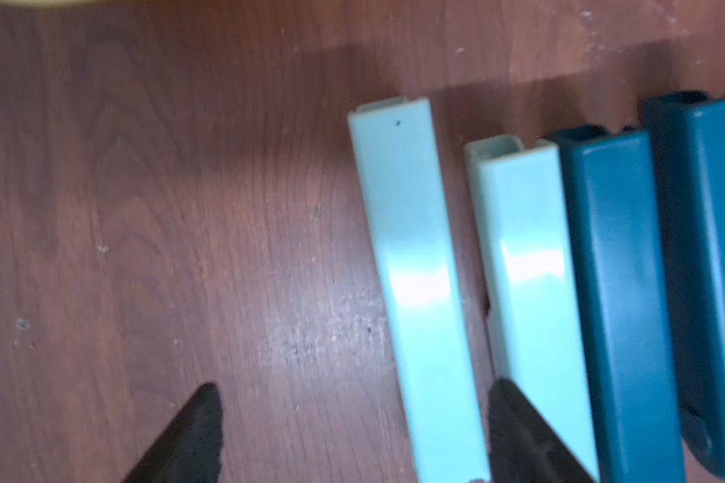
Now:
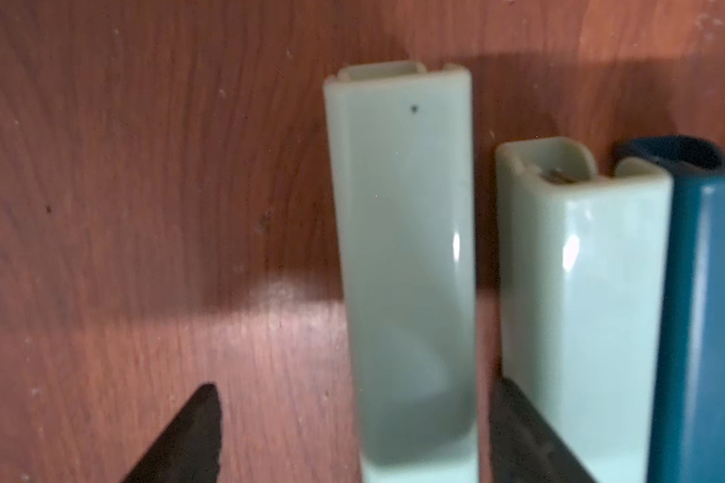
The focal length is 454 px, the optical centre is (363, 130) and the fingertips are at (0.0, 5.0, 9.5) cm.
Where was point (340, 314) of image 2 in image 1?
[372, 271]
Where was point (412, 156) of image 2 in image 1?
[401, 153]
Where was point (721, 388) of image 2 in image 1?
[619, 281]
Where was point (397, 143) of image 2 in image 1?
[391, 146]
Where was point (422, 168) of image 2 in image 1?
[408, 159]
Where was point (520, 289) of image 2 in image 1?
[481, 235]
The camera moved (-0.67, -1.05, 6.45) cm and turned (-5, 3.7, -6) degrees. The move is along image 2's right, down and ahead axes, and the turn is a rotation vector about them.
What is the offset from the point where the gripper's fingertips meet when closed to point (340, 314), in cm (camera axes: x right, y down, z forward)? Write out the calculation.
In image 1: (372, 271)
Lens distortion: small
Corrected for the turn = (372, 271) rotated by (5, -3.7, 6) degrees = (330, 228)
Disparity in y = 228 - 314 = -86 px
Pixels from centre = 228 - 130 = 98 px
Depth = (focal length · move down - pixels from centre · move ahead) / disparity = (454 · (-1.05) - 98 · 6.45) / (-86) = (-476.7 - 632.1) / (-86) = -1108.8 / (-86) = 12.9 cm
Right of the camera ≈ -0.7 cm
Down from the camera ≈ 4.9 cm
From the fingertips = (right, down, depth) - fingertips = (-0.7, 4.9, 12.9) - (0.0, 5.0, 9.5) = (-0.7, -0.1, 3.4) cm
Is that point where the fingertips would close? no
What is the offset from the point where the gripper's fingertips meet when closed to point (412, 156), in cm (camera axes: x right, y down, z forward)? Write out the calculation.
In image 1: (401, 153)
Lens distortion: small
Corrected for the turn = (401, 153) rotated by (5, -3.7, 6) degrees = (371, 116)
Disparity in x = 371 - 412 = -41 px
Pixels from centre = 371 - 363 = 8 px
Depth = (focal length · move right - pixels from centre · move ahead) / disparity = (454 · (-0.67) - 8 · 6.45) / (-41) = (-304.18 - 51.6) / (-41) = -355.78 / (-41) = 8.7 cm
Right of the camera = (x - centre x) · depth / focal length = (412 - 363) · 8.7 / 454 = 0.9 cm
Down from the camera = (y - centre y) · depth / focal length = (156 - 130) · 8.7 / 454 = 0.5 cm
From the fingertips = (right, down, depth) - fingertips = (0.9, 0.5, 8.7) - (0.0, 5.0, 9.5) = (0.9, -4.5, -0.8) cm
Is that point where the fingertips would close? no
